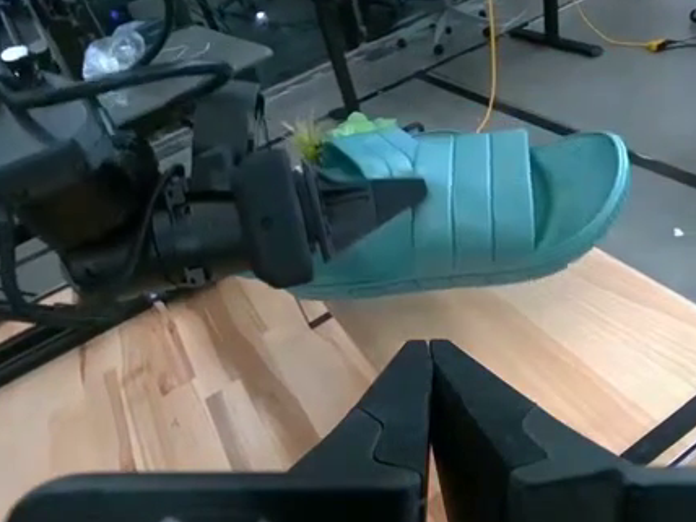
- Who's closer to the camera, pixel [200, 197] or pixel [652, 67]?
- The closer one is pixel [200, 197].
- Could you estimate how far pixel [208, 85] is from the camera? In inches, please.
- 10.4 inches from the camera.
- how far away is pixel [194, 350] from the camera in this shot
In inches, please.
- It's roughly 26.8 inches from the lens.
- In this picture, how far from the camera is pixel [547, 192]? In inches, please.
- About 12.9 inches.
